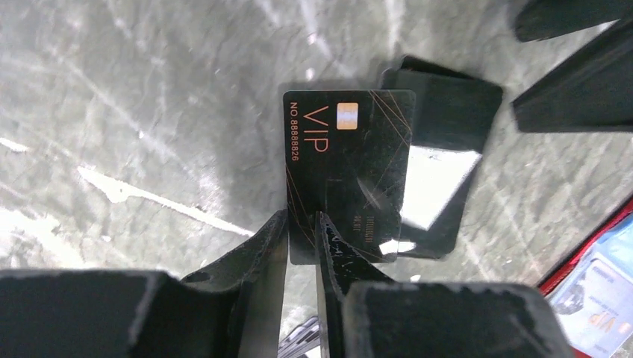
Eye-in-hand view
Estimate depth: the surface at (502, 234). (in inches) 7.3
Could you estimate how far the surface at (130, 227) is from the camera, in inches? 5.8
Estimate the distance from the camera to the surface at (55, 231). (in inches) 5.6
